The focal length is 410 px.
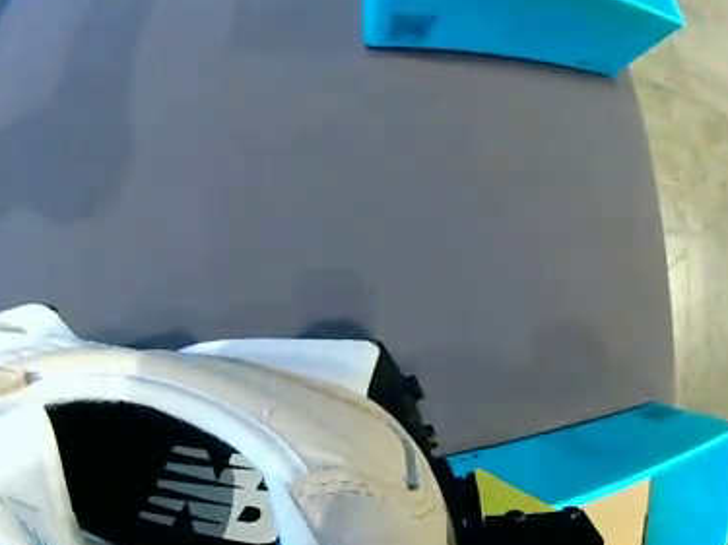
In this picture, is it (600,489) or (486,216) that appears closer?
(600,489)

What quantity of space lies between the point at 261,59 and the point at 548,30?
28.4 cm

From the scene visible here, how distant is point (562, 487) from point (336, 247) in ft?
0.868

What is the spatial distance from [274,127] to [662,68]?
188.9 centimetres

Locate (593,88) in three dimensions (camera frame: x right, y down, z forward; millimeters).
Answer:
(256, -230, 394)

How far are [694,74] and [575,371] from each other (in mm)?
2020

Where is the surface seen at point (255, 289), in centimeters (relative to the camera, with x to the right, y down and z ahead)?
(-9.5, 1.3, 34.7)

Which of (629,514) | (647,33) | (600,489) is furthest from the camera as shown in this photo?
(629,514)

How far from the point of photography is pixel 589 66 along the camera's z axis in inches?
15.11

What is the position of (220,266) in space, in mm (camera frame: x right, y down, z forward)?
(-127, -8, 347)

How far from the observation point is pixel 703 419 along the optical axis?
27.1 cm

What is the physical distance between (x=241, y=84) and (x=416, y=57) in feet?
0.575

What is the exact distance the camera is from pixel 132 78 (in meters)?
0.355

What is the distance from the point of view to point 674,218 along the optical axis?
1262mm

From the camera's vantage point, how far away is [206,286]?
344 mm

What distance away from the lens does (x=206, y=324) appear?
34.1cm

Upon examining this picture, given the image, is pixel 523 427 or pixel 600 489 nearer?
pixel 600 489

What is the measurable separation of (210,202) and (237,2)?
238 mm

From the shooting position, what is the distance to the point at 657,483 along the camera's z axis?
0.339 metres

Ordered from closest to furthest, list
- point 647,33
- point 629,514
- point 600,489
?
1. point 600,489
2. point 647,33
3. point 629,514

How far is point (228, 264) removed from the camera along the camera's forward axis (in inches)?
13.67

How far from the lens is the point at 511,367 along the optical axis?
358 millimetres

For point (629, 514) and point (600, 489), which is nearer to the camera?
point (600, 489)
